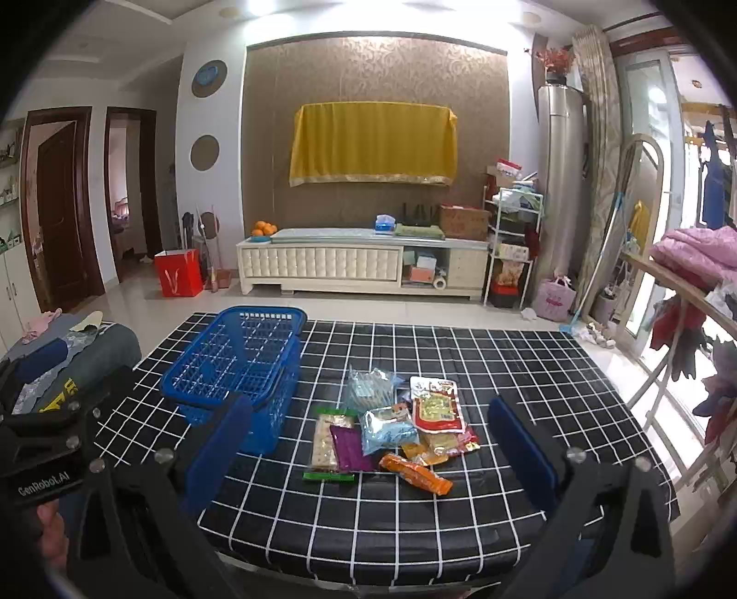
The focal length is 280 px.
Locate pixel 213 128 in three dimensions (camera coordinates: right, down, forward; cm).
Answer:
(-121.8, -143.4, 159.4)

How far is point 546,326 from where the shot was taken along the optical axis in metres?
1.60

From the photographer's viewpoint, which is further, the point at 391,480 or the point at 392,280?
the point at 392,280

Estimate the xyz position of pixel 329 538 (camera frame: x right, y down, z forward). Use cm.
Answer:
(-4.9, 26.4, 25.0)

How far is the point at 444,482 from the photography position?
310 millimetres

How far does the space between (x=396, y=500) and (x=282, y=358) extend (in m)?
0.24

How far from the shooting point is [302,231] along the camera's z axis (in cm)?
186.1

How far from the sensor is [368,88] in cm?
151.4

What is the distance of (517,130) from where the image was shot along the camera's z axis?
1.56 meters

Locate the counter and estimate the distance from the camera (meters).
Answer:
(414, 515), 0.285 meters

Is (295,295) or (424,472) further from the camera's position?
(295,295)

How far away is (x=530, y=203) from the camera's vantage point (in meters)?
1.51

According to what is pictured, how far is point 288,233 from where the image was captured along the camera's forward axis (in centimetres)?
182.3

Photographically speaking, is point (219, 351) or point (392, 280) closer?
point (219, 351)

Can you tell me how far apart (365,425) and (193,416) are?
0.818 ft

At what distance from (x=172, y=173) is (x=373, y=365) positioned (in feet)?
10.99

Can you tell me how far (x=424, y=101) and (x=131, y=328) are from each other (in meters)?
2.55

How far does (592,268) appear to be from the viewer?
1.51 meters
